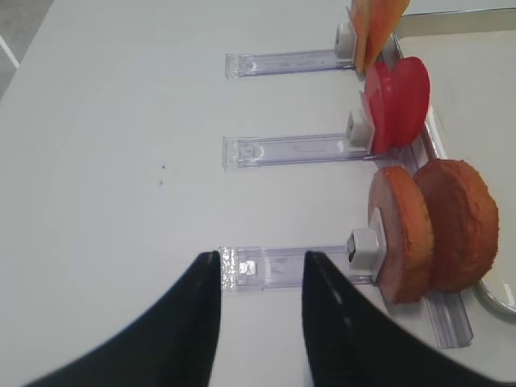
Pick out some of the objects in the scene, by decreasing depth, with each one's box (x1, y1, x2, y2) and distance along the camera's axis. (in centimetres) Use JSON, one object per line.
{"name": "clear plastic rail", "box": [226, 49, 355, 79], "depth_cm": 48.8}
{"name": "white tray", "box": [393, 8, 516, 314], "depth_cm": 45.8}
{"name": "clear plastic rail", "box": [223, 133, 397, 169], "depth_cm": 40.6}
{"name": "red toy tomato slice", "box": [364, 57, 430, 153], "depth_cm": 33.5}
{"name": "clear plastic rail", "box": [218, 245, 473, 348], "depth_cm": 32.9}
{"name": "brown toy patty", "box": [414, 160, 499, 292], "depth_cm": 24.7}
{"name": "brown toy patty", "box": [368, 166, 433, 303], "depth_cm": 24.0}

